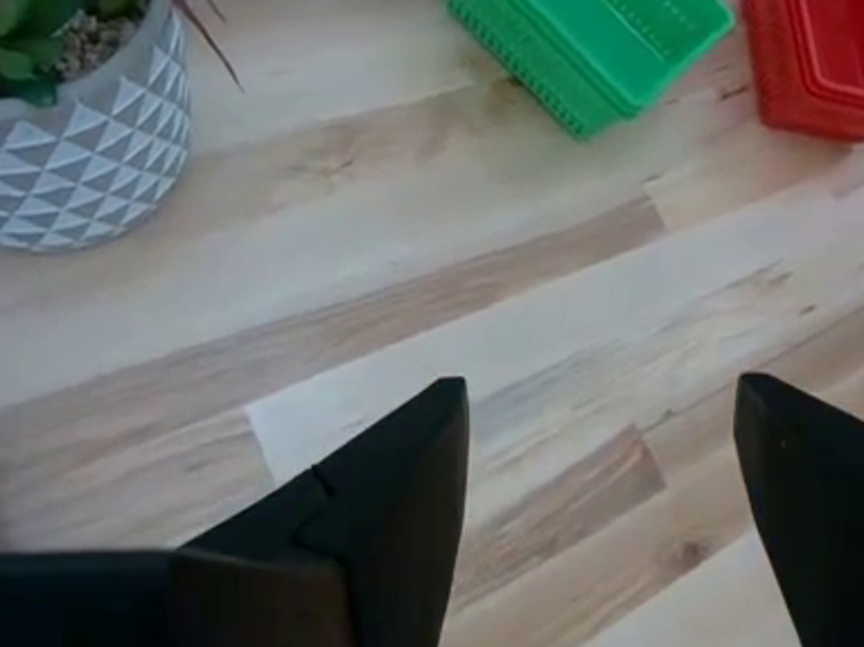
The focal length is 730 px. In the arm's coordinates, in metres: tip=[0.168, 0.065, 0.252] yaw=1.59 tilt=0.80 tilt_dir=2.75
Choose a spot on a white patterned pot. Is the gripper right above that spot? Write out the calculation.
White patterned pot: pixel (28, 176)
Where the gripper would land: (340, 517)
Offset right in the image ≈ -0.137 m
Offset up in the image ≈ 0.114 m
Image right, in the arm's axes = (cos(yaw), sin(yaw)) = (cos(1.59), sin(1.59)) = (-0.019, 1.000)
Image up, in the arm's axes = (-sin(yaw), cos(yaw)) = (-1.000, -0.019)
Move = offset right × image right + offset up × image up = -0.137 × (-0.019, 1.000) + 0.114 × (-1.000, -0.019) = (-0.111, -0.139) m
New position = tip + move = (0.168, 0.065) + (-0.111, -0.139) = (0.057, -0.074) m
Length of the move = √((-0.111)² + (-0.139)²) = 0.178 m
Lined up (within 0.02 m)? 0.178 ≥ 0.02, so no
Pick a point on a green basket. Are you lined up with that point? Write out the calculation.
Green basket: pixel (580, 1)
Where the gripper would land: (340, 517)
Offset right in the image ≈ 0.126 m
Offset up in the image ≈ 0.334 m
Image right, in the arm's axes = (cos(yaw), sin(yaw)) = (cos(1.59), sin(1.59)) = (-0.019, 1.000)
Image up, in the arm's axes = (-sin(yaw), cos(yaw)) = (-1.000, -0.019)
Move = offset right × image right + offset up × image up = 0.126 × (-0.019, 1.000) + 0.334 × (-1.000, -0.019) = (-0.336, 0.120) m
New position = tip + move = (0.168, 0.065) + (-0.336, 0.120) = (-0.168, 0.185) m
Length of the move = √((-0.336)² + 0.120²) = 0.357 m
Lined up (within 0.02 m)? 0.357 ≥ 0.02, so no
